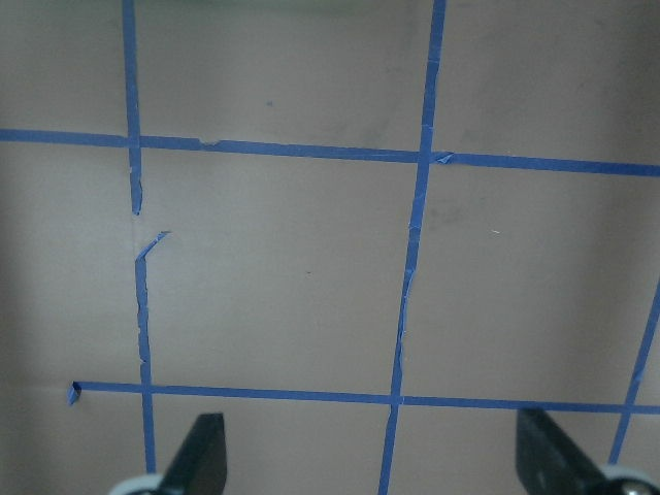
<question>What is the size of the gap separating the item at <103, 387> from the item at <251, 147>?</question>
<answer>Around 22.7 cm</answer>
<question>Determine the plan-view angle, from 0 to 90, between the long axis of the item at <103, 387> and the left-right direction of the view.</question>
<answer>Around 0 deg</answer>
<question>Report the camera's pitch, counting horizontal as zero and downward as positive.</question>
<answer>Around 73 deg</answer>
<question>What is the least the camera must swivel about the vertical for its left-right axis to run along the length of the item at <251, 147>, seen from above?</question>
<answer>Around 3 deg</answer>
